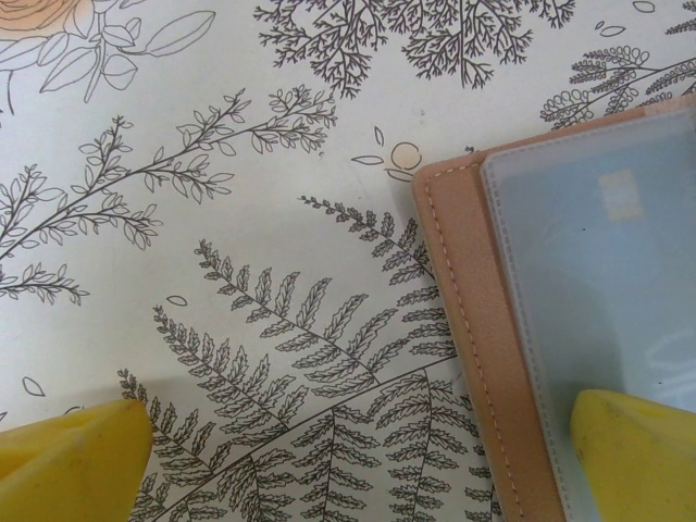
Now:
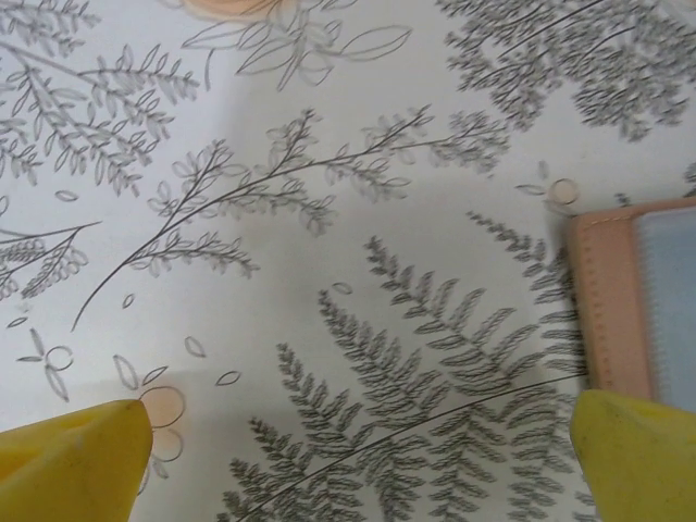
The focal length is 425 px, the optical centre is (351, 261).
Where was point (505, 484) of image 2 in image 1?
[383, 490]
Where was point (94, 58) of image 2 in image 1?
out of view
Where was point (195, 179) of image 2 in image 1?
[11, 211]
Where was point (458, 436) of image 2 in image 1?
[324, 444]
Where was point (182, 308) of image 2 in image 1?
[14, 347]
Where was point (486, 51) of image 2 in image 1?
[300, 19]
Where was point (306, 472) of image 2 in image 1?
[165, 505]
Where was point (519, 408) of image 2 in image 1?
[387, 404]
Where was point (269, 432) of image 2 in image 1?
hidden
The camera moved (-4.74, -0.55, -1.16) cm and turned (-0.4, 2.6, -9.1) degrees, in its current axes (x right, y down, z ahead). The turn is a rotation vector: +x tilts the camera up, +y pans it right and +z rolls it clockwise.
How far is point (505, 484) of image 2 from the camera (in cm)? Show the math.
In image 1: (383, 490)
Lens distortion: small
Corrected for the turn = (383, 490) rotated by (0.4, -2.6, 9.1) degrees = (327, 487)
Parallax in x = 327 - 505 = -178 px
Pixels from centre = 327 - 351 = -24 px
Depth = (focal length * move right - pixels from centre * move ahead) / parallax = (425 * (-4.74) - (-24) * (-1.16)) / (-178) = (-2014.5 - 27.84) / (-178) = -2042.34 / (-178) = 11.5 cm
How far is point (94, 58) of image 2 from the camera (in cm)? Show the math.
In image 1: out of view, so can't triangulate
Depth by eye ≈ 11.8 cm
